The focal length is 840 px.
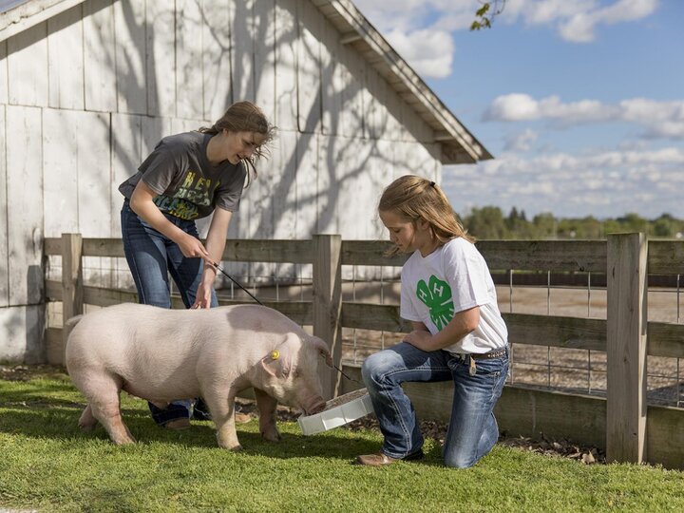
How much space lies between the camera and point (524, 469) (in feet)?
14.5

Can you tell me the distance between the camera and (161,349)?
4.88 m

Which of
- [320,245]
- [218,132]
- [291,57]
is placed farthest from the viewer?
[291,57]

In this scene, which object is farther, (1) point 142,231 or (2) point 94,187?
(2) point 94,187

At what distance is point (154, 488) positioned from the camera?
13.2ft

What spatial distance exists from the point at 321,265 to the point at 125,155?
14.9 ft

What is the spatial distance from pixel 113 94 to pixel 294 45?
9.70ft

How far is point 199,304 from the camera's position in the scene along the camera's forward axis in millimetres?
5324

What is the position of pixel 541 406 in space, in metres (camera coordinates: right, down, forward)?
(1.26, 0.94, 5.26)

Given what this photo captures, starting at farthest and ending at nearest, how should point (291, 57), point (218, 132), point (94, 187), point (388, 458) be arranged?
point (291, 57), point (94, 187), point (218, 132), point (388, 458)

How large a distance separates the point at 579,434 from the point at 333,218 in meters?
7.69

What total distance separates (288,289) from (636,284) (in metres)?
7.53

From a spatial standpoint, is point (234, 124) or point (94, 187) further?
point (94, 187)

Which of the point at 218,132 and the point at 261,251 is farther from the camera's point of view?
the point at 261,251

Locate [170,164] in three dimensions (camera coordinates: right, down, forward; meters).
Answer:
(-1.03, -0.55, 5.05)

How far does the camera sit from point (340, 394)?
6449mm

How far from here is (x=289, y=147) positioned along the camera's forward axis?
11.7 metres

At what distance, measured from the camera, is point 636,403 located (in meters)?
4.74

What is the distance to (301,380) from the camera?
470 centimetres

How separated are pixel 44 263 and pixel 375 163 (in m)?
5.51

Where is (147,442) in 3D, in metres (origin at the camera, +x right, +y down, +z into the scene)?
(-1.17, 1.12, 5.04)

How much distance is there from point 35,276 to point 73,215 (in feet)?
2.65

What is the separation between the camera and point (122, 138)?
9867 mm
